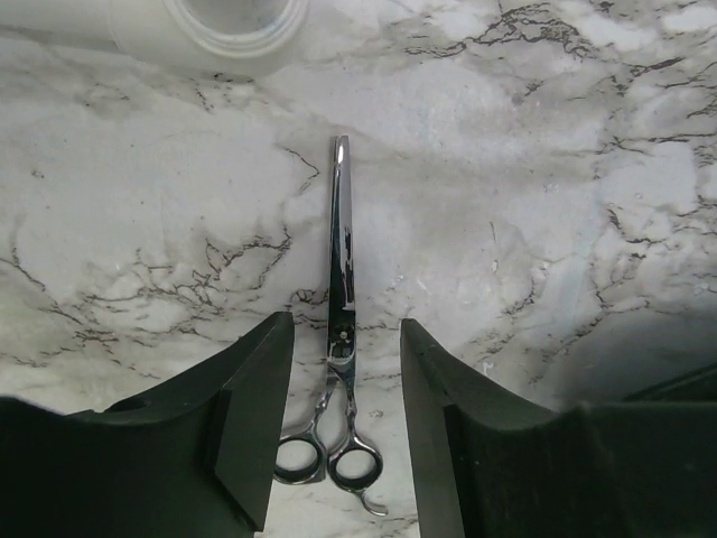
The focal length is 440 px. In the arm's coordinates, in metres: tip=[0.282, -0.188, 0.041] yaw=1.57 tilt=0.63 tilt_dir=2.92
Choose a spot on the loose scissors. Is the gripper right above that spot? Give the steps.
Loose scissors: pixel (341, 280)
Going straight down, the gripper lands at: (335, 308)
Offset right in the picture ~ 0.003 m
Offset up in the picture ~ 0.011 m
Picture right, in the arm's axes = (cos(yaw), sin(yaw)) = (cos(1.57), sin(1.57)) = (0.001, 1.000)
Picture up, in the arm's axes = (-sin(yaw), cos(yaw)) = (-1.000, 0.001)
Move = offset right * picture right + offset up * picture up = 0.003 * (0.001, 1.000) + 0.011 * (-1.000, 0.001) = (-0.011, 0.003) m
Goal = tip + move = (0.282, -0.188) + (-0.011, 0.003) = (0.271, -0.185) m
Length of the move = sqrt((-0.011)**2 + 0.003**2) = 0.011 m
Lined up (within 0.02 m)? 0.011 < 0.02, so yes
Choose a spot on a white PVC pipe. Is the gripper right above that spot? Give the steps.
White PVC pipe: pixel (235, 28)
Going straight down, the gripper lands at: (335, 308)
Offset right in the picture ~ -0.031 m
Offset up in the picture ~ 0.097 m
Picture right, in the arm's axes = (cos(yaw), sin(yaw)) = (cos(1.57), sin(1.57)) = (0.001, 1.000)
Picture up, in the arm's axes = (-sin(yaw), cos(yaw)) = (-1.000, 0.001)
Move = offset right * picture right + offset up * picture up = -0.031 * (0.001, 1.000) + 0.097 * (-1.000, 0.001) = (-0.097, -0.031) m
Goal = tip + move = (0.282, -0.188) + (-0.097, -0.031) = (0.185, -0.219) m
Length of the move = sqrt((-0.097)**2 + (-0.031)**2) = 0.102 m
Lined up (within 0.02 m)? 0.102 >= 0.02, so no
